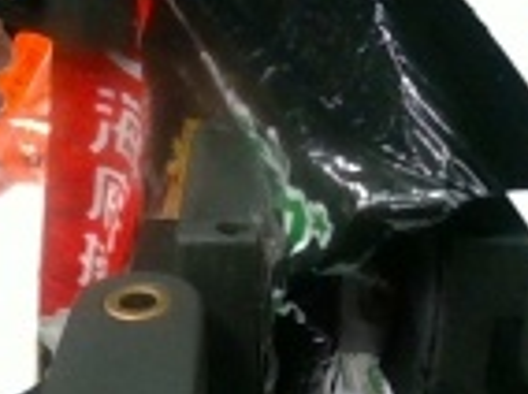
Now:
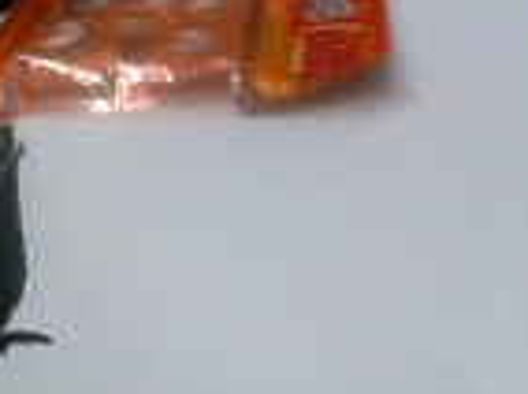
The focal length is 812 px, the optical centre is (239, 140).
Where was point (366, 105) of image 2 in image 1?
hidden
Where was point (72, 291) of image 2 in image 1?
out of view
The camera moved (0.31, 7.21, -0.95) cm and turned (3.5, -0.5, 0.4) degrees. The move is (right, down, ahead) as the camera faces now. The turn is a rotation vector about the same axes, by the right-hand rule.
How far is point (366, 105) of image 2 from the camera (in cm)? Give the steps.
Same point in image 1: hidden, so can't triangulate
Depth: about 45.3 cm
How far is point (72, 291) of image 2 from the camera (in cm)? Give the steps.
Same point in image 1: out of view, so can't triangulate
Depth: about 35.0 cm
